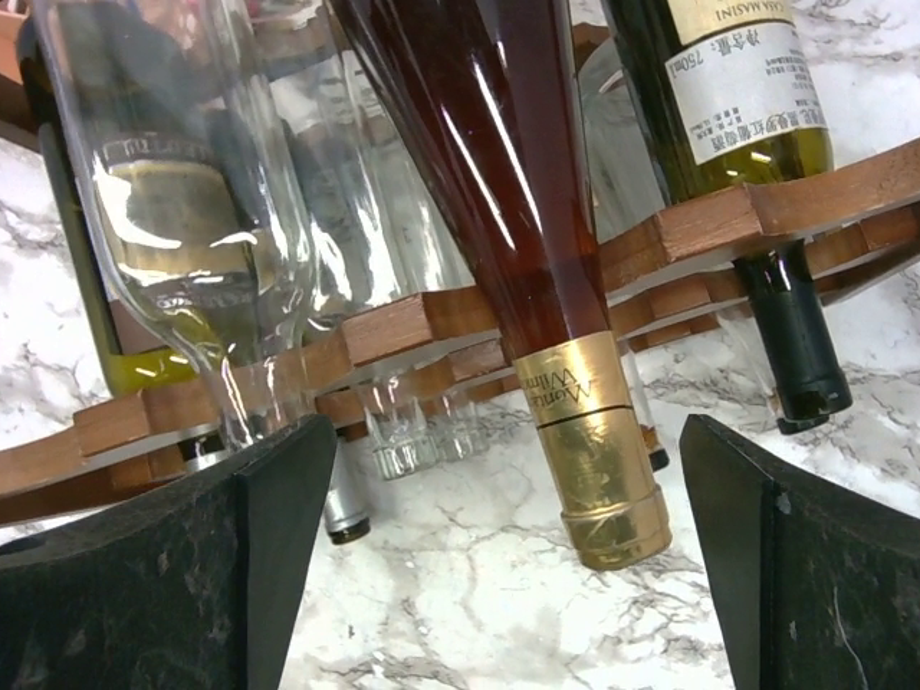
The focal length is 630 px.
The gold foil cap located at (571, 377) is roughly 2.6 centimeters across.
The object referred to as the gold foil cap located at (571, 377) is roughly 6.0 centimeters long.
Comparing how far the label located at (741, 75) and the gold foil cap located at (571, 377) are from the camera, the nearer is the gold foil cap.
